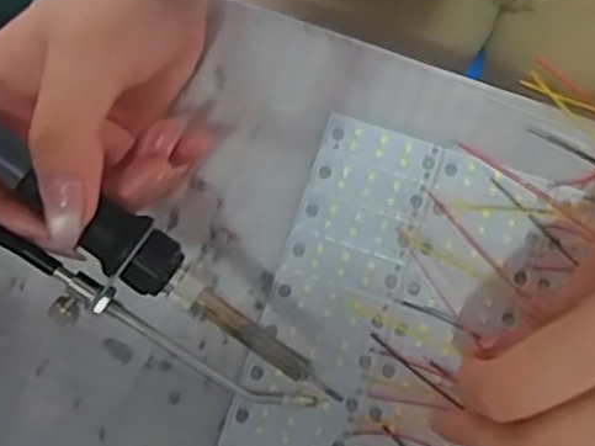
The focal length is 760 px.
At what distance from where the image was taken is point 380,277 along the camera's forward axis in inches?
11.32

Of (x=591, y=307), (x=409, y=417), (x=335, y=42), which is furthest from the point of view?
(x=335, y=42)

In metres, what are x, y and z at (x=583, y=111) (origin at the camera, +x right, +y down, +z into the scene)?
(0.114, -0.044, 0.297)

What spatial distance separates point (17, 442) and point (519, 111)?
0.747ft

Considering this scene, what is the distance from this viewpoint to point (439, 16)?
0.48 m

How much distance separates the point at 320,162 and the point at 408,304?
6.5 centimetres

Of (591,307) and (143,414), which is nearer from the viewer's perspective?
(591,307)

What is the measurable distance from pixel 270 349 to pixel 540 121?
0.14 metres

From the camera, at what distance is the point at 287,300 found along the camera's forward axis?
28.7 centimetres

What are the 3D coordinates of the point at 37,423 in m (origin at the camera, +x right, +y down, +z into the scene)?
(-0.095, 0.074, 0.286)

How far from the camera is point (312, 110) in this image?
300 millimetres

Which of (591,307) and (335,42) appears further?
(335,42)

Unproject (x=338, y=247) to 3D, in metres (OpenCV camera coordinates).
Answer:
(0.016, 0.009, 0.290)

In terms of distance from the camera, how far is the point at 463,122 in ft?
0.97

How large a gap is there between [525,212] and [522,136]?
0.03 meters

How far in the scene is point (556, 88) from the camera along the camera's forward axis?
0.30 meters

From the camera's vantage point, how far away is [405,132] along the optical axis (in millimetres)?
297

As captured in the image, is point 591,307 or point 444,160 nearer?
point 591,307

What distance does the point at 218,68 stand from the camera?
0.31 meters

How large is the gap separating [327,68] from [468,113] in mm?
59

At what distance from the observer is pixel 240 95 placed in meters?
0.30

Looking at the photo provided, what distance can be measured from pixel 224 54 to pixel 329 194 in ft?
0.23

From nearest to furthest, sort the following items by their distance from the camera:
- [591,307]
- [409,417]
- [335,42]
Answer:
1. [591,307]
2. [409,417]
3. [335,42]
